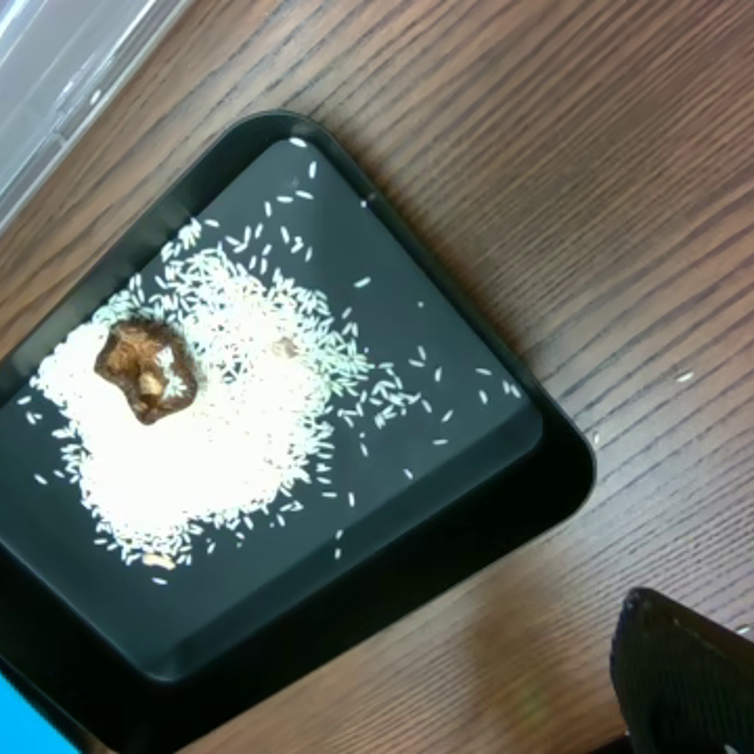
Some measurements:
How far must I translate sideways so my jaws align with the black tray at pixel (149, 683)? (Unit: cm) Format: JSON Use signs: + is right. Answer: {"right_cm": -7.4}
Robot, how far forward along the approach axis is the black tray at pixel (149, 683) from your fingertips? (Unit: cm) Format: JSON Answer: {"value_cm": 18.8}
